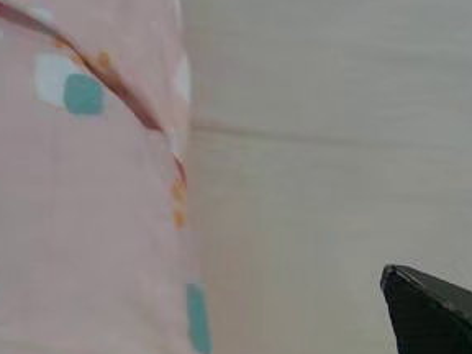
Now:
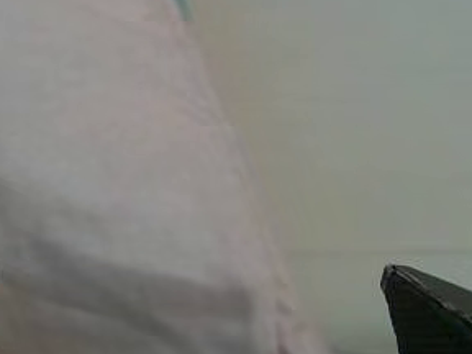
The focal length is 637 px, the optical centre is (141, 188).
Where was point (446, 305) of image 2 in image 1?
on the gripper
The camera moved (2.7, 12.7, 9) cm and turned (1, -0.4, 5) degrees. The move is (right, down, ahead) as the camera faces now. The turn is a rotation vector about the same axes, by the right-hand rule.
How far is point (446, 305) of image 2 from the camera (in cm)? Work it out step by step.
Same point in image 1: it moves with the camera, so can't triangulate
Depth ≈ 9.2 cm
